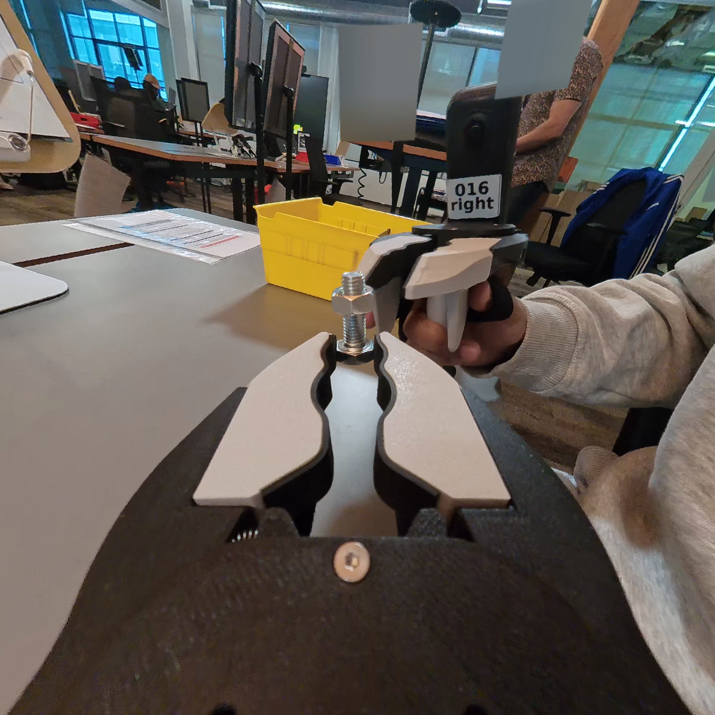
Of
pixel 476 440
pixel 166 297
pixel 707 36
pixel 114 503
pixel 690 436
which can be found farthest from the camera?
pixel 707 36

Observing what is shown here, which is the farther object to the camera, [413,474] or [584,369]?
[584,369]

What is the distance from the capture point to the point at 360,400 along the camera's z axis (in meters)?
0.269

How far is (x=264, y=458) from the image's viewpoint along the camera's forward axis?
7.2 cm

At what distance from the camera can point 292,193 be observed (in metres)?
3.966

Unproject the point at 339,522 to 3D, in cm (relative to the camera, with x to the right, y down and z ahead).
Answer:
(-1.0, 9.7, 17.7)

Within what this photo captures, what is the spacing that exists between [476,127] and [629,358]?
9.38 inches

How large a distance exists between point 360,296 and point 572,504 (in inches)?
3.45

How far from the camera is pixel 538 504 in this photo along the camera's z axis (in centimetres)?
6.2

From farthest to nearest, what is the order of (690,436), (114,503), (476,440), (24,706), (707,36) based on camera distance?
(707,36) > (690,436) > (114,503) > (476,440) > (24,706)

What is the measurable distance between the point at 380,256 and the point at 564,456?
1482 mm

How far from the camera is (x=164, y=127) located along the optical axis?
3.412 metres

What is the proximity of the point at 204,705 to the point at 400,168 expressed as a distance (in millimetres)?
1789

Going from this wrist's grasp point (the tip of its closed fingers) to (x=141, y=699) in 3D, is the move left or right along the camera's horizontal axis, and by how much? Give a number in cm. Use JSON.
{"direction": "left", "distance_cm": 2.5}

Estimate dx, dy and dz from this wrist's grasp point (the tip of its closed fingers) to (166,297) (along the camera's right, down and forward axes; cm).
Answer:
(-23.0, -6.3, 21.9)

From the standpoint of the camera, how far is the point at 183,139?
3.507 m

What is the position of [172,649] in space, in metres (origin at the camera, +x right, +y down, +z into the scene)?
(-0.025, 0.040, 0.041)

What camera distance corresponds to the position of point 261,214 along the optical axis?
0.396m

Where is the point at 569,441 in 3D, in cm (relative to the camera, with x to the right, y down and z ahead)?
(95.0, 37.5, 134.4)

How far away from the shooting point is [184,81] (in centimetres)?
269.8

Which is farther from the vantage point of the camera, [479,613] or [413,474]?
[413,474]

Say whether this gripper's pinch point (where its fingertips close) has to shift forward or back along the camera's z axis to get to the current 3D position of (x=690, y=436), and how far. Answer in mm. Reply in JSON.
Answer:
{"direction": "forward", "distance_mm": 43}

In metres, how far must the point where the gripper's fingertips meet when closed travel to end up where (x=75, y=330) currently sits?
0.301

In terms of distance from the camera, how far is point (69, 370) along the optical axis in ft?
0.789

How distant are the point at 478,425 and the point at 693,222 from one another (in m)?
5.610

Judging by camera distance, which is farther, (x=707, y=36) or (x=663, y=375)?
(x=707, y=36)

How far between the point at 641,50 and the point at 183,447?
21.347 ft
